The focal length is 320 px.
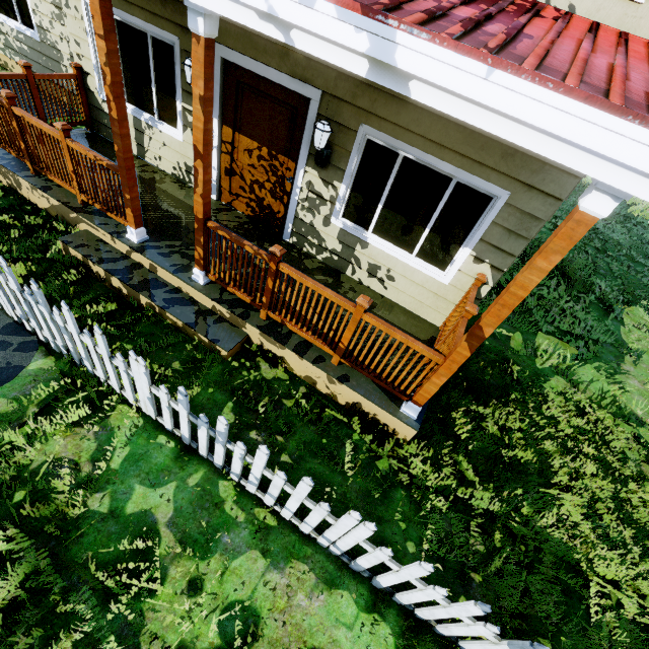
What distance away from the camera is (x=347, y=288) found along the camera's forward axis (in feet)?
17.0

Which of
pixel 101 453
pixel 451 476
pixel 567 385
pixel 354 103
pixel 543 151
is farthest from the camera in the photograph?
pixel 567 385

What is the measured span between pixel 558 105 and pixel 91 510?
4446 millimetres

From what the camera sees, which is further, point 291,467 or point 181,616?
point 291,467

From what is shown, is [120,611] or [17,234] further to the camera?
[17,234]

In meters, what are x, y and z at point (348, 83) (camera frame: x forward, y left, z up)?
(3.92, -0.29, 2.91)

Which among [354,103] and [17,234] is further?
[17,234]

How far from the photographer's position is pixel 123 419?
3334 millimetres

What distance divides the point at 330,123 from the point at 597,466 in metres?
5.81

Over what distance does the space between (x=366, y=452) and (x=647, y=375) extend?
6.59 meters

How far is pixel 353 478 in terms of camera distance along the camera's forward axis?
3.54m

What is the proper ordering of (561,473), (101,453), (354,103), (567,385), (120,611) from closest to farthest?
(120,611) < (101,453) < (354,103) < (561,473) < (567,385)

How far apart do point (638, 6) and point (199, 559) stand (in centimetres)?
586

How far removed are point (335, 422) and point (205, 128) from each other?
11.2 feet

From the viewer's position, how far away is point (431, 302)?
496 centimetres

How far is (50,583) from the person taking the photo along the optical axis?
2.56m

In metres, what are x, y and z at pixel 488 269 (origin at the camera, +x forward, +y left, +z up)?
(4.31, -2.17, 0.73)

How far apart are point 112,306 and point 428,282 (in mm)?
4366

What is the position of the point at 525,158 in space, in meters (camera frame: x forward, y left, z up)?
(3.50, -2.17, 1.79)

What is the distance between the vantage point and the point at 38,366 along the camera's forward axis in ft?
11.9

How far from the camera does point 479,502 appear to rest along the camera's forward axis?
12.0ft

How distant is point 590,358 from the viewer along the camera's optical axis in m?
6.38

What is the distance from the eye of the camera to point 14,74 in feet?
16.7
